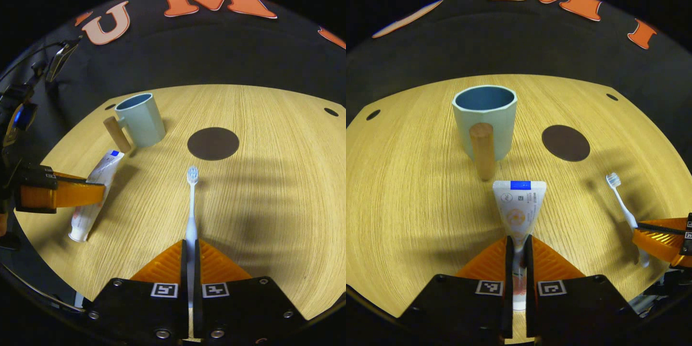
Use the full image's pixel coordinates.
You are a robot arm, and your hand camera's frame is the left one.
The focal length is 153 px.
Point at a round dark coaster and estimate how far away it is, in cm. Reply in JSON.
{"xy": [213, 143], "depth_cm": 26.9}
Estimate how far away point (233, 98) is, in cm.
39.5
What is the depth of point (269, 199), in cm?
18.7
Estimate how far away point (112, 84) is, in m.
0.514
